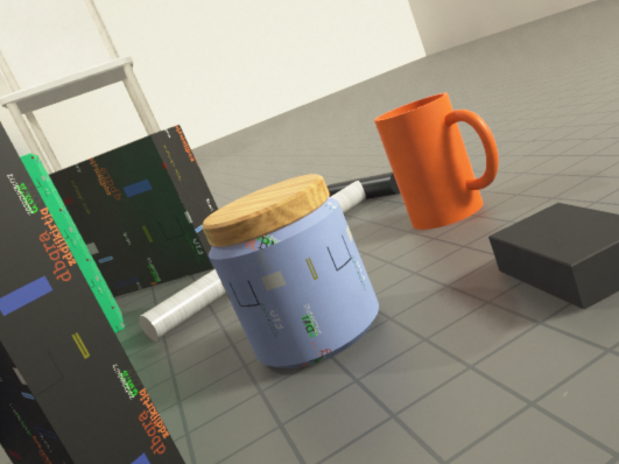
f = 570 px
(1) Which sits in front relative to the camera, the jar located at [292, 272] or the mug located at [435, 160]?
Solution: the jar
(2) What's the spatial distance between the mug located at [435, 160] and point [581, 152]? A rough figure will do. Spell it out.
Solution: seven inches
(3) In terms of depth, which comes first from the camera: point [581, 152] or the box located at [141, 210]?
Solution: point [581, 152]
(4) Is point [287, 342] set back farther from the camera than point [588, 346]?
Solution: yes
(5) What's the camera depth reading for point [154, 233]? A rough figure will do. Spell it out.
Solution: twenty-seven inches
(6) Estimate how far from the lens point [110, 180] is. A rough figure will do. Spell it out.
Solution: twenty-six inches
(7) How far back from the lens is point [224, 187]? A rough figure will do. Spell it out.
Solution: fifty-five inches
